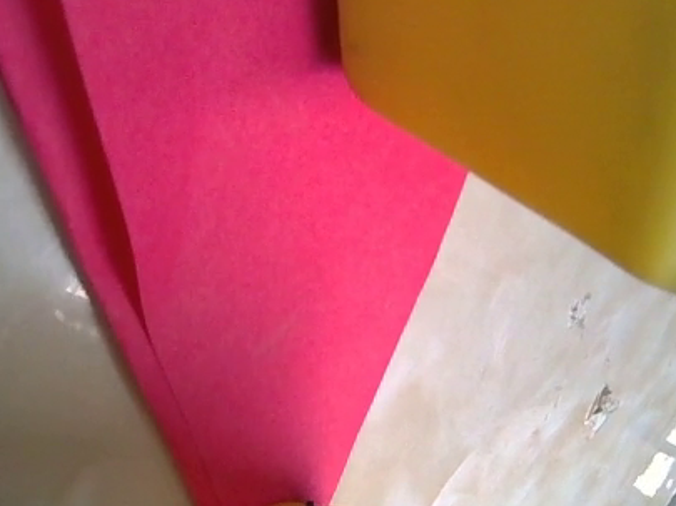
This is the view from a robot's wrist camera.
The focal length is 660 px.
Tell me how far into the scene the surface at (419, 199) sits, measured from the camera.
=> Approximately 8.9 cm.
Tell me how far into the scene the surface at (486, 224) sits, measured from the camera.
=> Approximately 10.4 cm.
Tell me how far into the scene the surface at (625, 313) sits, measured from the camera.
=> Approximately 15.5 cm.
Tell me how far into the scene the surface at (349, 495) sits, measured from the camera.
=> Approximately 9.9 cm.
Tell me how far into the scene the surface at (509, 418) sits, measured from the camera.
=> Approximately 12.9 cm.
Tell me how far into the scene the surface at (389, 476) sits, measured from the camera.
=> Approximately 10.5 cm.
